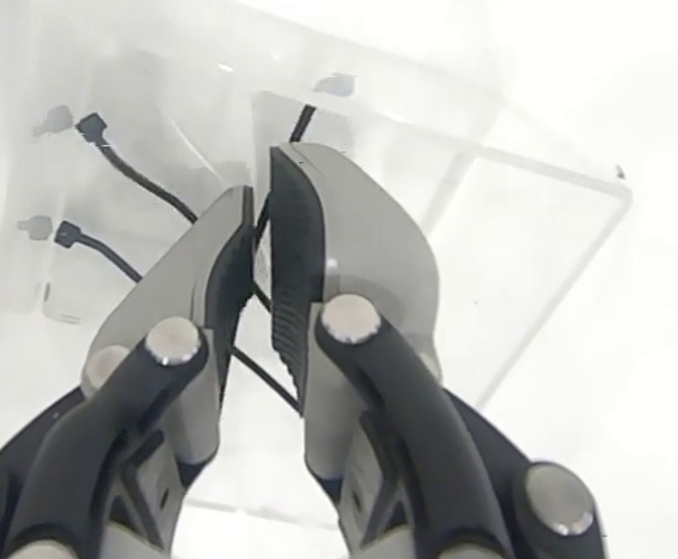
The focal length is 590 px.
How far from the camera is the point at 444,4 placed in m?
0.114

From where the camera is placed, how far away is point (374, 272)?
0.096 meters

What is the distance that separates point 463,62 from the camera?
12.2 centimetres

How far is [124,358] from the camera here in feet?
0.280

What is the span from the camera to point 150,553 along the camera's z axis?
2.62 inches

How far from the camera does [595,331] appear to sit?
0.178m

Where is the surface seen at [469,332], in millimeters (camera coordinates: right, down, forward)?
(35, 13, 172)

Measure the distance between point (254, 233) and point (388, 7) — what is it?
5.3cm

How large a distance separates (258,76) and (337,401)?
0.225 feet

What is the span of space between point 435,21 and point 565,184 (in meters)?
0.054

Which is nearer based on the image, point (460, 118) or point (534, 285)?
point (460, 118)

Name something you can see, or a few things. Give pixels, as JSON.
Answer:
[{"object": "thin black zip tie", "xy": [302, 123]}, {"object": "clear plastic box", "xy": [529, 268]}]

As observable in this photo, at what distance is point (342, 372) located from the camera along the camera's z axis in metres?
0.083

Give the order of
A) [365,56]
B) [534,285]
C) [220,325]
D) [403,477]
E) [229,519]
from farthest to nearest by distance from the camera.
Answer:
[229,519] → [534,285] → [365,56] → [220,325] → [403,477]

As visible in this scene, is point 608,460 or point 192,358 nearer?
point 192,358

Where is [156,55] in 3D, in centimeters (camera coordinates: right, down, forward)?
(-3.8, -4.6, 11.0)

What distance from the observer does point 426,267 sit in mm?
99

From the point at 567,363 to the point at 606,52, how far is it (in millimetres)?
93
